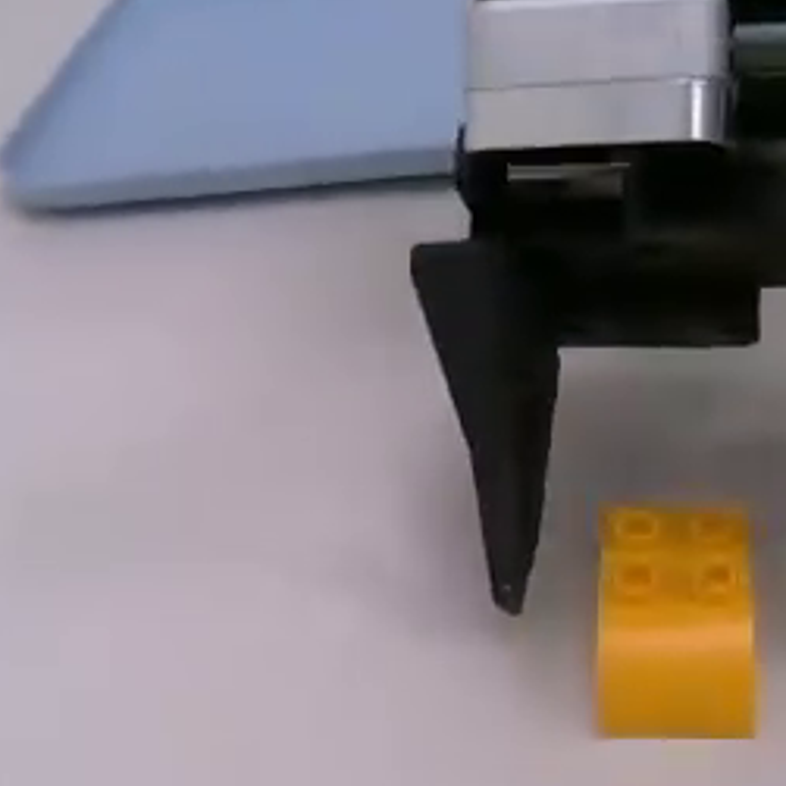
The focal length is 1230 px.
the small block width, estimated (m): 0.03
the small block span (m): 0.05
